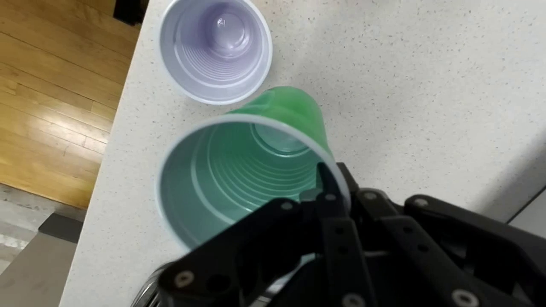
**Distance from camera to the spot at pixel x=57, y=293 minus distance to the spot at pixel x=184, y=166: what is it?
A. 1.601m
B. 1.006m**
B

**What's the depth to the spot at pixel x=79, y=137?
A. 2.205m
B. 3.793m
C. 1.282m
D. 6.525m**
C

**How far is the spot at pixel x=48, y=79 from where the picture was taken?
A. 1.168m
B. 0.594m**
A

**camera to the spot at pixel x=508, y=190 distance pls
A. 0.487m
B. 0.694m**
A

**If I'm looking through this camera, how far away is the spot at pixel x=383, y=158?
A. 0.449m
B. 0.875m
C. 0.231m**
A

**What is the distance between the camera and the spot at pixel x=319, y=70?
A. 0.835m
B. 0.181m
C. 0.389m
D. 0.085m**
C

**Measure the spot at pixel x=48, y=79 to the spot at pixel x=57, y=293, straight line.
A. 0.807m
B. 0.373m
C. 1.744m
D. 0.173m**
A

